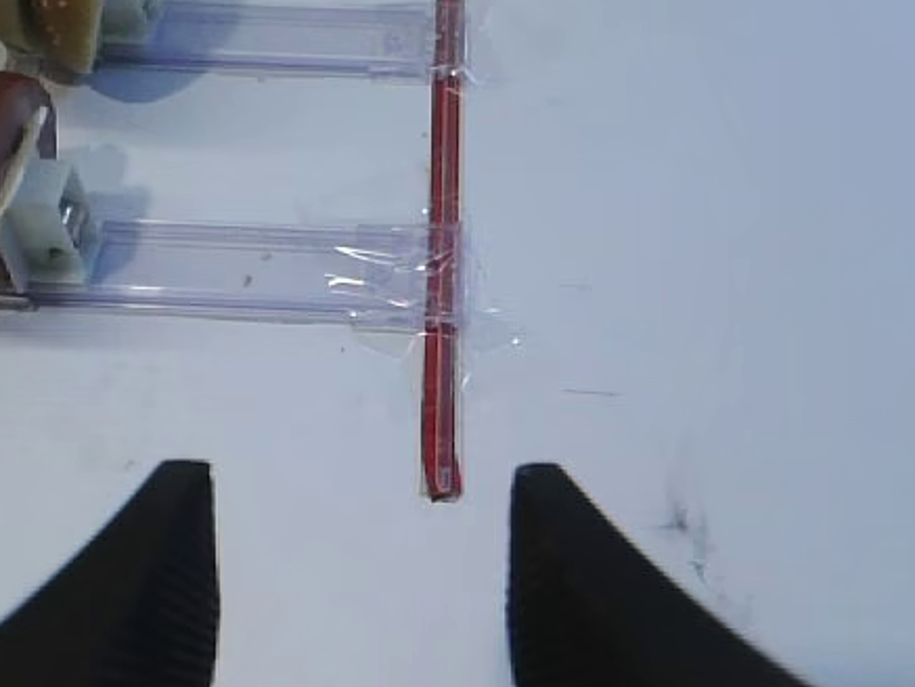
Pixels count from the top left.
<question>Which way is the long red strip at pixel <442, 145>, left or right of the gripper jaws?</question>
<answer>right</answer>
<question>How far must I push the gripper forward so the fingertips line up with the long red strip at pixel <442, 145>?</question>
<answer>26.8 centimetres</answer>
